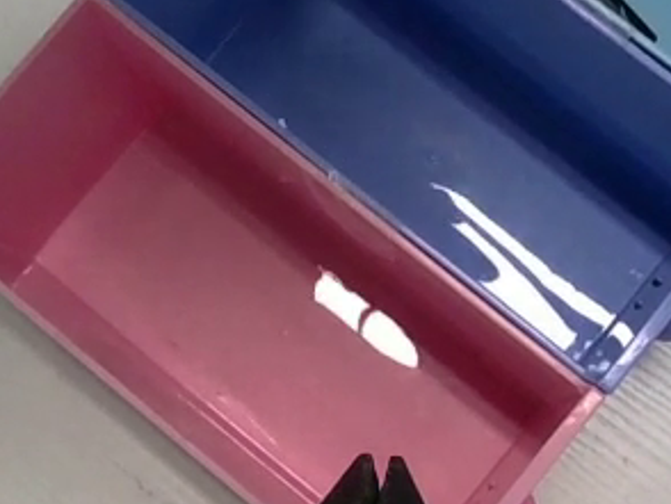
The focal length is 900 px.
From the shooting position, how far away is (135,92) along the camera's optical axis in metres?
0.285

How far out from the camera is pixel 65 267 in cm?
29.9

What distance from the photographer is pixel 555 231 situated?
0.285 m

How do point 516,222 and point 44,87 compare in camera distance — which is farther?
point 516,222

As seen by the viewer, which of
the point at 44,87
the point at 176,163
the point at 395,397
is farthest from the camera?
the point at 176,163

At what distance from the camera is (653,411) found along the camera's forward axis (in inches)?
10.67

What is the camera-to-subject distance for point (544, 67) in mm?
264

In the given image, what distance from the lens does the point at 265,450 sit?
27.9cm

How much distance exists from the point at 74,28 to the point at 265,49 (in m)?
0.078

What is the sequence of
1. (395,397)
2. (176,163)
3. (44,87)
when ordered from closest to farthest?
(44,87), (395,397), (176,163)

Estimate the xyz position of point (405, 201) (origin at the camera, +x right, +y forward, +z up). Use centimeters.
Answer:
(2.3, 29.3, 1.6)

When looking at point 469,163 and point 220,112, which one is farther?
point 469,163

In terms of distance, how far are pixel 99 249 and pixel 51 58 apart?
0.237 ft

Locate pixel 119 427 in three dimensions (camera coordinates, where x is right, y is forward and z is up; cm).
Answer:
(-6.9, 29.0, -5.7)

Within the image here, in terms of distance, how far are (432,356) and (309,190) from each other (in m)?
0.071

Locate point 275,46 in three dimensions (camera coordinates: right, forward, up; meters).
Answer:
(-0.019, 0.309, 0.067)

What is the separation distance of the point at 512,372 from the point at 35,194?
15.1 centimetres

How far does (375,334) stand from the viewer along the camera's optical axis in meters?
0.283

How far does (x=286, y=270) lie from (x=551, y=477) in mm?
107

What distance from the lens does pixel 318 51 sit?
1.009ft

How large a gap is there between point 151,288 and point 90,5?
0.294ft

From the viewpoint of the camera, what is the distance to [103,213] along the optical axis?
0.990ft

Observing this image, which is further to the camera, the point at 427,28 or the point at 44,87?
the point at 427,28
